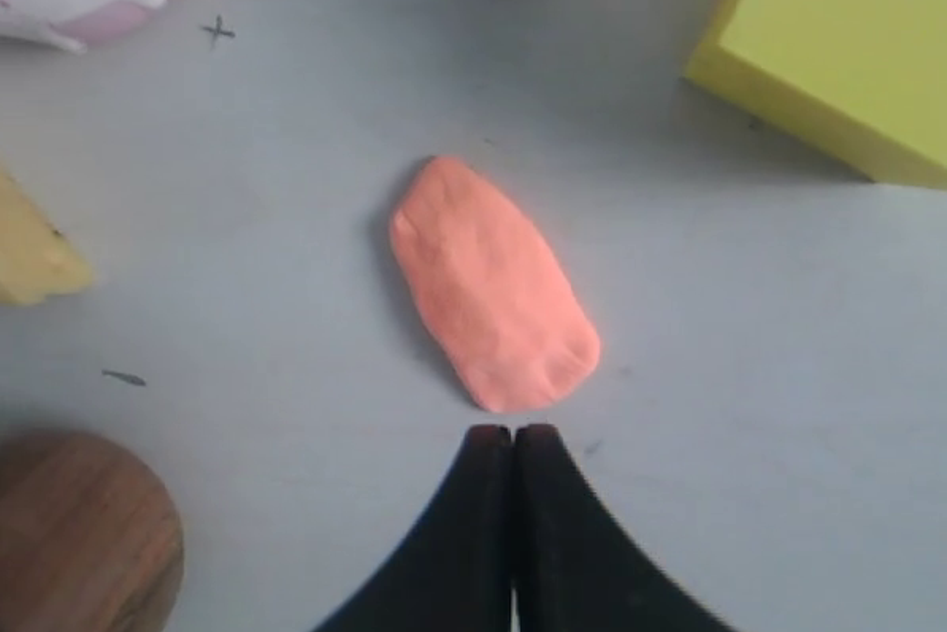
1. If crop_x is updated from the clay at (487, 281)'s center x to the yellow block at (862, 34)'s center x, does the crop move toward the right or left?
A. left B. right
B.
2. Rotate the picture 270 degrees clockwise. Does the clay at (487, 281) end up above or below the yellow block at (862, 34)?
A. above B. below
B.
